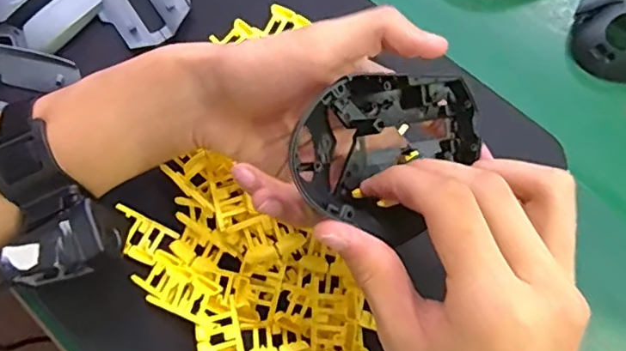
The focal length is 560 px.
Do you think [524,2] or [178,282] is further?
[524,2]

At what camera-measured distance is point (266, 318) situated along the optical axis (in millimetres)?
338

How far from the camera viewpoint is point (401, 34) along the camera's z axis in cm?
25.3

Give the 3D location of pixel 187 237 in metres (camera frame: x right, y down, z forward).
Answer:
(-0.078, 0.038, 0.347)

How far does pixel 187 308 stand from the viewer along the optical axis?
0.330 m

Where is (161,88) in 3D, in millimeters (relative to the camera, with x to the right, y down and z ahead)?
(-78, -45, 283)

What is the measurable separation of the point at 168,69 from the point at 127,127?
38 millimetres

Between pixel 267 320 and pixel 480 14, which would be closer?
pixel 267 320

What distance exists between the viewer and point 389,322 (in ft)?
0.779

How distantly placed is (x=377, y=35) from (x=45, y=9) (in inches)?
10.07

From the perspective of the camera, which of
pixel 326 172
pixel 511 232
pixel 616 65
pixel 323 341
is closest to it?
pixel 511 232

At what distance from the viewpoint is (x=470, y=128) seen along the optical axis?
295 millimetres

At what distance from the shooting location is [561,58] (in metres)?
0.425

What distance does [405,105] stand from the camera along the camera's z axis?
11.46 inches

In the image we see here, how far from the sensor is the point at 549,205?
0.237 m

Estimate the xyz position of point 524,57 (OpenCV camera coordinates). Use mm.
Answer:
(156, -89, 429)

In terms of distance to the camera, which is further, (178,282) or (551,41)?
(551,41)

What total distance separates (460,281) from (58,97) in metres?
0.228

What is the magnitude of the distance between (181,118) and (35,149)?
80 millimetres

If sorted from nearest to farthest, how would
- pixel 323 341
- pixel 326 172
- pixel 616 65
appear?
pixel 326 172
pixel 323 341
pixel 616 65

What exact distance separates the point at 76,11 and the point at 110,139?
0.147 metres

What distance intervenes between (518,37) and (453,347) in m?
0.287

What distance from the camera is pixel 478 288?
211 mm
